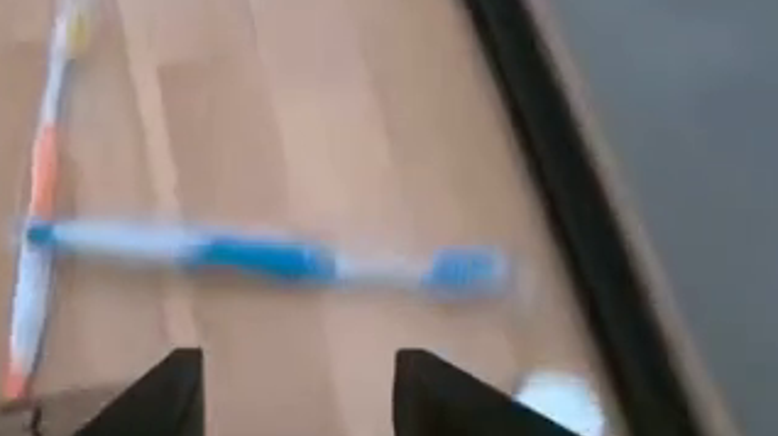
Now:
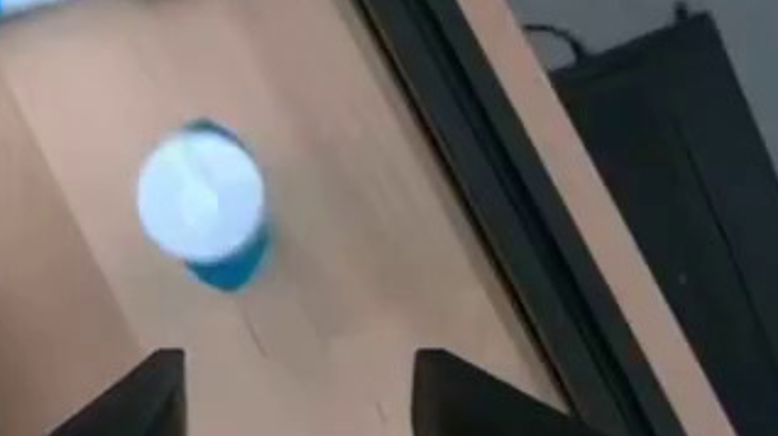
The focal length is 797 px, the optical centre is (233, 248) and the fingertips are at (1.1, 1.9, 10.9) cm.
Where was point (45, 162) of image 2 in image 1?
[333, 388]
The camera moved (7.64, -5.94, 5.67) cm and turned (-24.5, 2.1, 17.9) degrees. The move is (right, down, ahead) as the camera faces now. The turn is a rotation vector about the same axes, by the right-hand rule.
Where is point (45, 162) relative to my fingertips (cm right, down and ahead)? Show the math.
Same point in image 1: (333, 388)
Lens distortion: small
Without the rotation = (333, 388) rotated by (24.5, -2.1, -17.9) degrees = (290, 13)
Disparity in x = 290 - 45 = 245 px
Pixels from centre = 290 - 233 = 57 px
Depth = (focal length * move right - pixels from centre * move ahead) / disparity = (797 * 7.64 - 57 * 5.67) / 245 = (6089.08 - 323.19) / 245 = 5765.89 / 245 = 23.5 cm
Right of the camera = (x - centre x) * depth / focal length = (45 - 233) * 23.5 / 797 = -5.5 cm
Down from the camera = (y - centre y) * depth / focal length = (162 - 248) * 23.5 / 797 = -2.5 cm
Offset = (right, down, depth) - fingertips = (-5.5, -2.5, 23.5) - (1.1, 1.9, 10.9) = (-6.6, -4.4, 12.6) cm
If I closed now, would that point be between the fingertips? no
